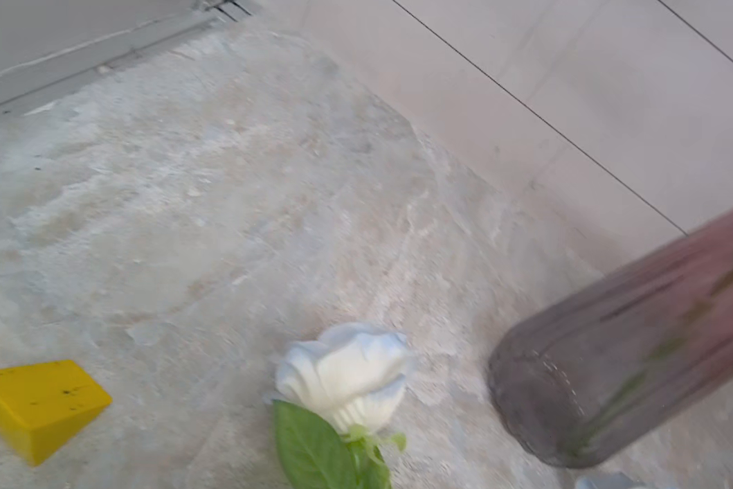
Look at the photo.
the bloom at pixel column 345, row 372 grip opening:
6cm
